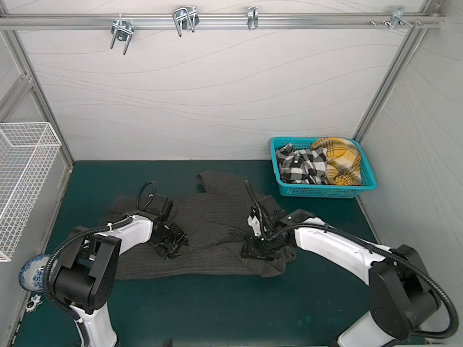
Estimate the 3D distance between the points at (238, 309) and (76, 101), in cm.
89.4
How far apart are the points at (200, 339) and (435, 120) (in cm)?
90.2
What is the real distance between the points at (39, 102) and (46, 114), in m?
0.055
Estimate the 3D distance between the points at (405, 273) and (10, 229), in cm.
75.9
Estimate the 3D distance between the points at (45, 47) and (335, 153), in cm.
106.5
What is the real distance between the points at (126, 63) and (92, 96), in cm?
18.4
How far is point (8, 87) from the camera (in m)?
0.887
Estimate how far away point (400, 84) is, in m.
0.969
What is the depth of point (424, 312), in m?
0.463
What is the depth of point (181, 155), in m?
1.258
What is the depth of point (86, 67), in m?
0.957
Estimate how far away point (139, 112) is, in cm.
109.1
